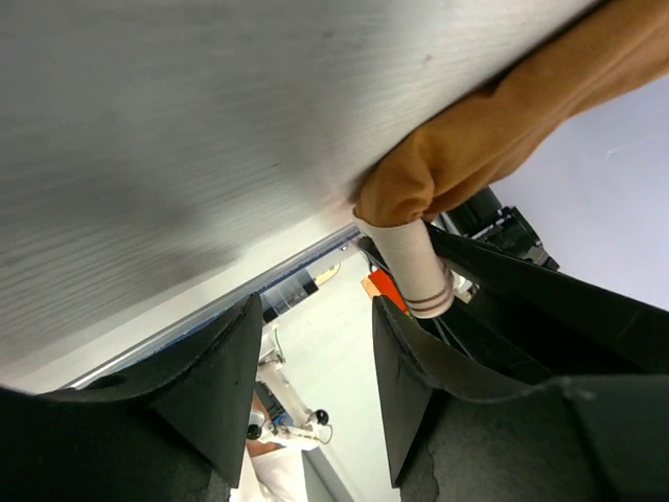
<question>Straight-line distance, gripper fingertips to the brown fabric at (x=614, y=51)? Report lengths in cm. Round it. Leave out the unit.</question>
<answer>12</answer>
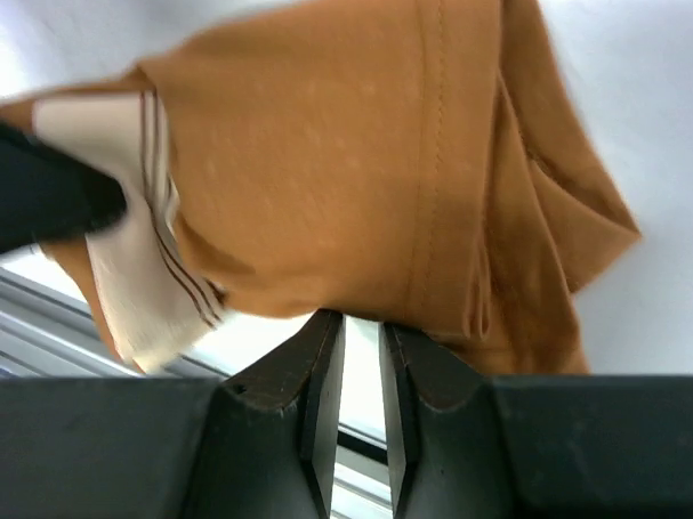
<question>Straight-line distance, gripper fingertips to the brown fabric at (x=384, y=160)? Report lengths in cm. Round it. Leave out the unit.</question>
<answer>6</answer>
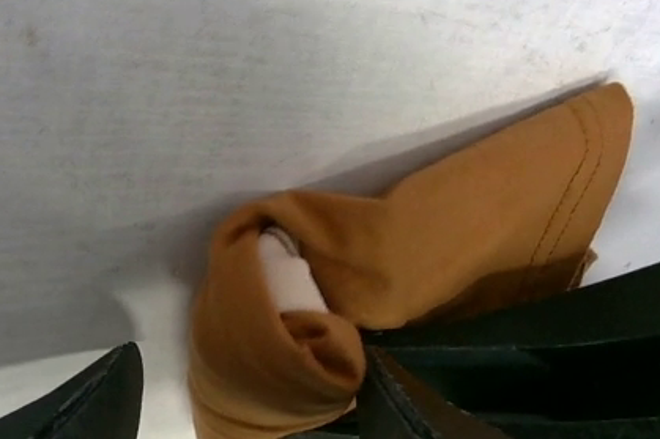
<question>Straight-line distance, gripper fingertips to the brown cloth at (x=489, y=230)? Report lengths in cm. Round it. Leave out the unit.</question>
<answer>7</answer>
